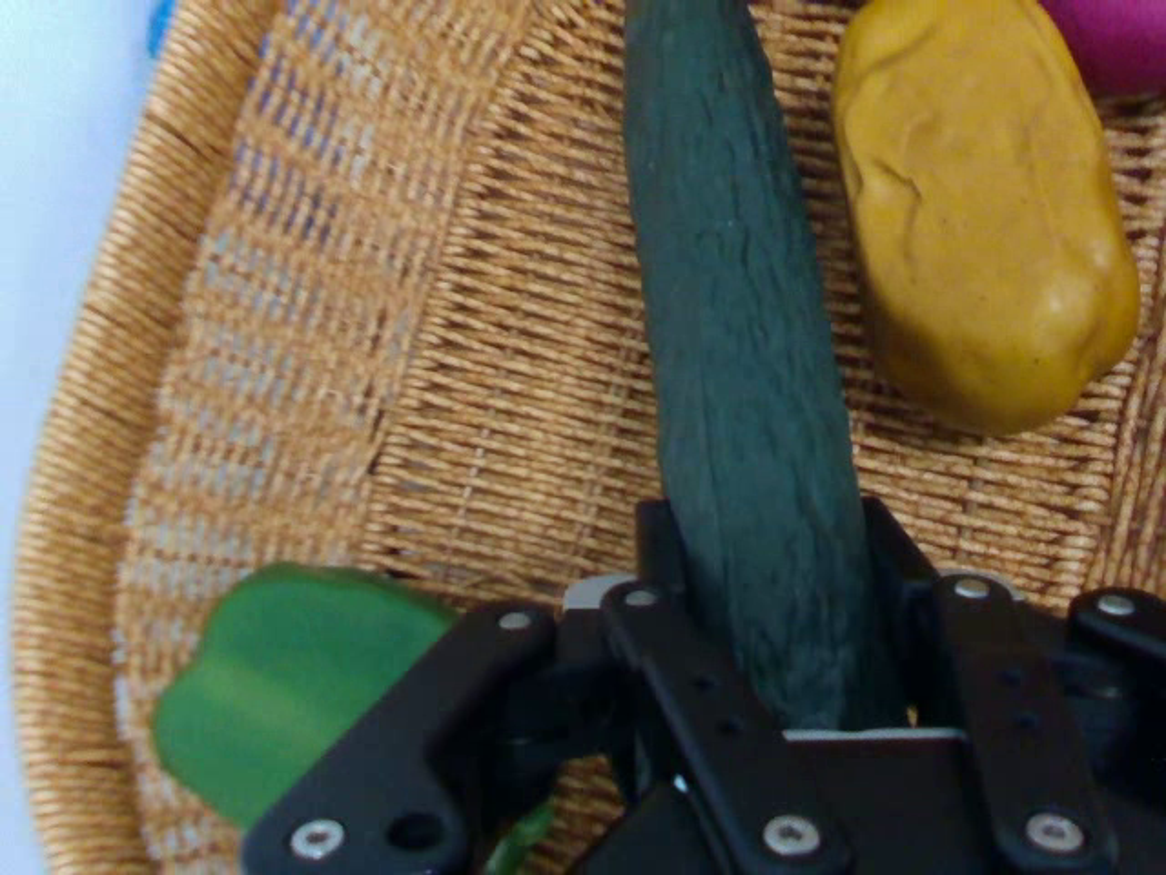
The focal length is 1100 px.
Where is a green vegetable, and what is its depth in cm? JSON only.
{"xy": [294, 686], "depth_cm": 22.2}
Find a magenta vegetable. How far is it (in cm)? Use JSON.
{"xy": [1112, 39], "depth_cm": 22.0}
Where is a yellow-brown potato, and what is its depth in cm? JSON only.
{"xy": [984, 199], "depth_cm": 20.4}
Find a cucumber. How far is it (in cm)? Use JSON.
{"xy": [738, 345], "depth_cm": 17.9}
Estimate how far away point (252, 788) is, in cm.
22.1
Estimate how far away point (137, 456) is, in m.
0.262
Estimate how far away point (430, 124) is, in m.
0.302
